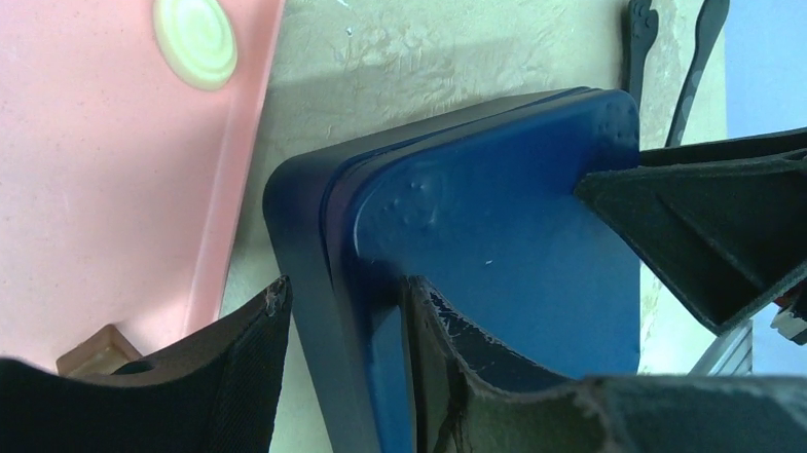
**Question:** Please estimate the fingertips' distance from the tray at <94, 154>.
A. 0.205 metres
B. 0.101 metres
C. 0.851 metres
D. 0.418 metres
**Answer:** B

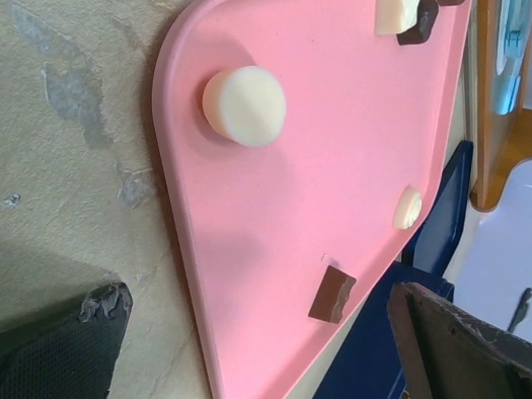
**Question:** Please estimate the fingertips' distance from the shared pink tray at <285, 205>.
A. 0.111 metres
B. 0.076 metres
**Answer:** B

